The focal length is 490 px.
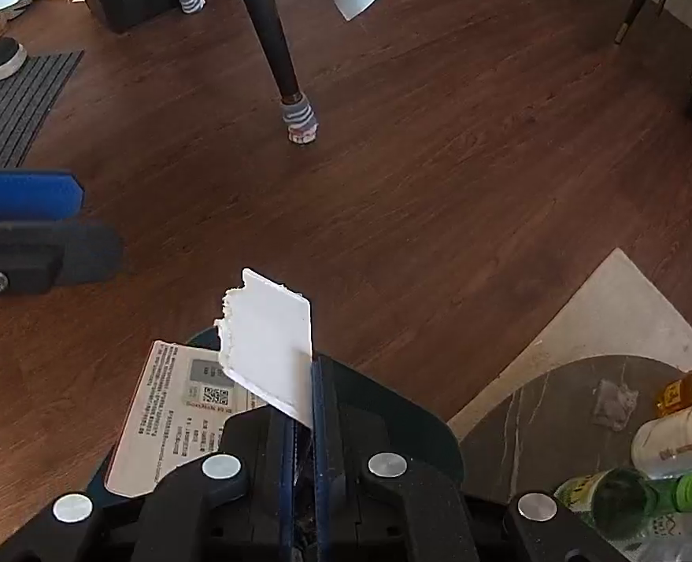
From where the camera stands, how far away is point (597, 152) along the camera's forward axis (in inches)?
32.28

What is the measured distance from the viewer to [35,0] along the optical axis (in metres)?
1.062

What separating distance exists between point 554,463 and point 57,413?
2.029ft

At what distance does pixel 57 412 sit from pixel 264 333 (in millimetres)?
603

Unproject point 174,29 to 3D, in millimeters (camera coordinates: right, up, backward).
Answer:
(-387, 575, -950)

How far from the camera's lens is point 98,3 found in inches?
34.29

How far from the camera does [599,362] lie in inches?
19.28

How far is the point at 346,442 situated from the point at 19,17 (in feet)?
5.085

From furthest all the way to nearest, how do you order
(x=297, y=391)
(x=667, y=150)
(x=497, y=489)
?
(x=667, y=150) → (x=497, y=489) → (x=297, y=391)

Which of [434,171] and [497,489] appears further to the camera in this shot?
[434,171]

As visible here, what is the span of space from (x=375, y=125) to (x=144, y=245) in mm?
441

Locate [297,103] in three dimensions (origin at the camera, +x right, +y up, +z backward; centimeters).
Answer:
(-7.3, 27.9, -72.4)

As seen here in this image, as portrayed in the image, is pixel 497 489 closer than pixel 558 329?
Yes

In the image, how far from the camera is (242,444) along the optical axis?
9.3cm

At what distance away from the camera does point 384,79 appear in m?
0.878

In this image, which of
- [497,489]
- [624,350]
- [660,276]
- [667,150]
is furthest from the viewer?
[667,150]

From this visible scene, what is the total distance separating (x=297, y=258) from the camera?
690 millimetres

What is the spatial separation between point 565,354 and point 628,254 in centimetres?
23.4

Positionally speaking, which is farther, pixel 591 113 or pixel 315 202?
pixel 591 113

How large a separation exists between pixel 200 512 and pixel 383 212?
0.684m

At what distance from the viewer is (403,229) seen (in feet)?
2.363

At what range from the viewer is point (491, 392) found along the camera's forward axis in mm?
609

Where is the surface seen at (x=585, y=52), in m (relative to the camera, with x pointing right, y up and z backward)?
(0.599, 0.539, -0.980)
